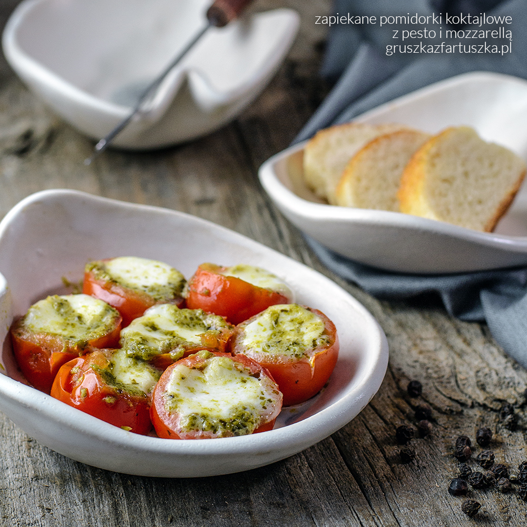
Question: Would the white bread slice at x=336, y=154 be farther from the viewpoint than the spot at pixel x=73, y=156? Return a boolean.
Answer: false

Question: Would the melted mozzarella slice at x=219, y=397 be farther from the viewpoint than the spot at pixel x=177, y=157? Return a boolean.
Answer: false

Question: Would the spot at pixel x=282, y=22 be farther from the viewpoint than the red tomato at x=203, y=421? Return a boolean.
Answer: true

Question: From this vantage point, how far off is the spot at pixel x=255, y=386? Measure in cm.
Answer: It's roughly 27.7 cm from the lens.

